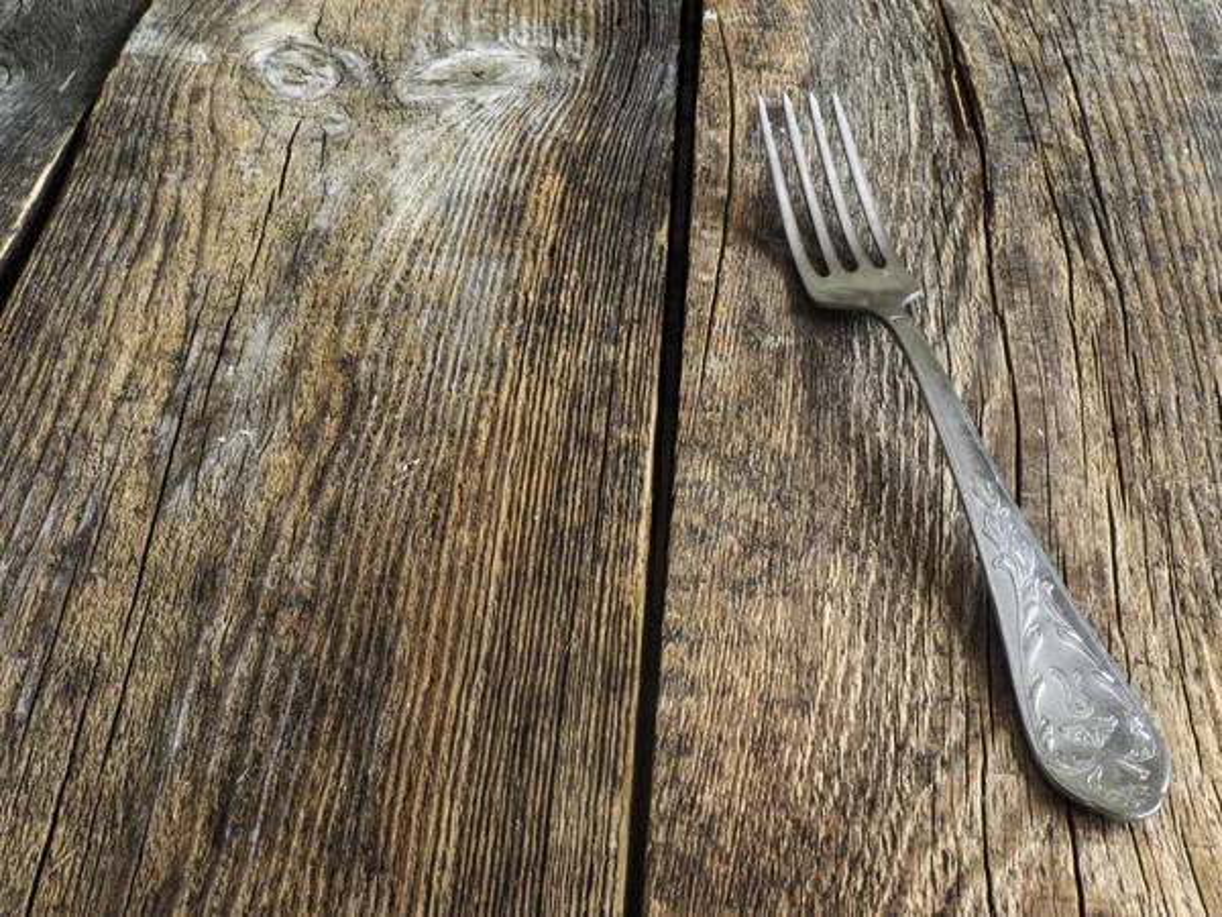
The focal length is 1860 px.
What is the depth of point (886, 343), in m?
0.44
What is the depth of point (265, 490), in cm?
41.3
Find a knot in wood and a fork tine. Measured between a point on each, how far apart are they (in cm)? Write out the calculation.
Knot in wood: pixel (471, 76), depth ≈ 52.7 cm
Fork tine: pixel (785, 202), depth ≈ 46.7 cm
Offset across the image ≈ 9.4 cm
Depth offset = 52.7 − 46.7 = 6.0 cm
Distance = √(offset across the image² + depth offset²) = √(9.4² + 6.0²) = 11.2 cm
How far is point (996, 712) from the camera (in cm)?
37.7
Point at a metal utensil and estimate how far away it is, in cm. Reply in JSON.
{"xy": [1011, 555], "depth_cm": 39.1}
